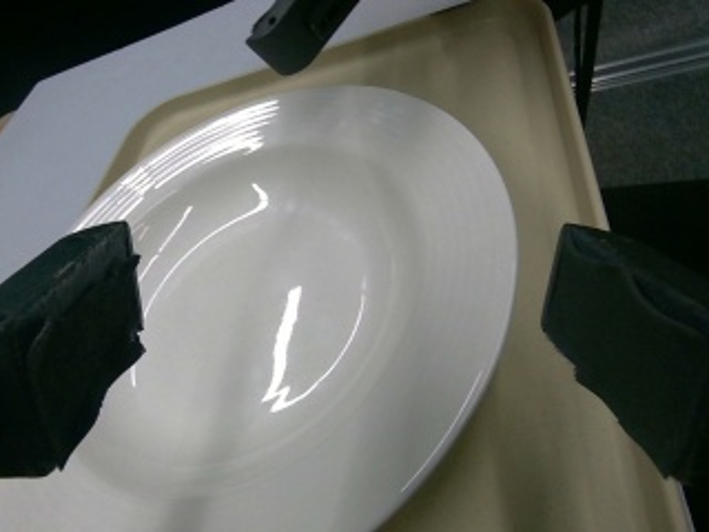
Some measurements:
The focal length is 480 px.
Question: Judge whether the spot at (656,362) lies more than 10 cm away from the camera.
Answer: No.

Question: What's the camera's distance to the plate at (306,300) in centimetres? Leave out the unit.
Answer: 19.5

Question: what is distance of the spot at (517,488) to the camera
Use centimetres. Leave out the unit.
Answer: 13.4

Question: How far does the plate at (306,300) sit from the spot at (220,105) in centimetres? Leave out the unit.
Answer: 19.2

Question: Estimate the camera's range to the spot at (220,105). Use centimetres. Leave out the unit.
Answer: 32.2

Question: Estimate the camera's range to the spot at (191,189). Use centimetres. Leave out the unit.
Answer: 23.0

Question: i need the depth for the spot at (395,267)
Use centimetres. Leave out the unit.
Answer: 17.7

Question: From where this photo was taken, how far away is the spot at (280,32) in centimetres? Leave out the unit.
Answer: 15.8

